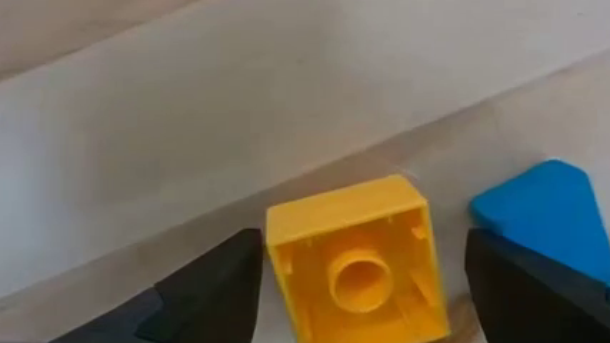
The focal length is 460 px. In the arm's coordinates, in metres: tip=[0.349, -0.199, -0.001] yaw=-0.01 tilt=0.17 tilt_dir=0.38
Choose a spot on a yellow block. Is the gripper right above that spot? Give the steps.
Yellow block: pixel (350, 240)
Where the gripper would land: (366, 246)
Error right in the image: about -0.007 m
Error up in the image: about 0.008 m
Image right, in the arm's axes = (cos(yaw), sin(yaw)) = (cos(-0.01), sin(-0.01)) = (1.000, -0.010)
Image up, in the arm's axes = (-sin(yaw), cos(yaw)) = (0.010, 1.000)
Move = error right * image right + error up * image up = -0.007 * (1.000, -0.010) + 0.008 * (0.010, 1.000) = (-0.007, 0.008) m
Goal = tip + move = (0.349, -0.199) + (-0.007, 0.008) = (0.342, -0.191) m
Distance to move = sqrt((-0.007)^2 + 0.008^2) = 0.011 m
Lined up (within 0.02 m)? 0.011 < 0.02, so yes
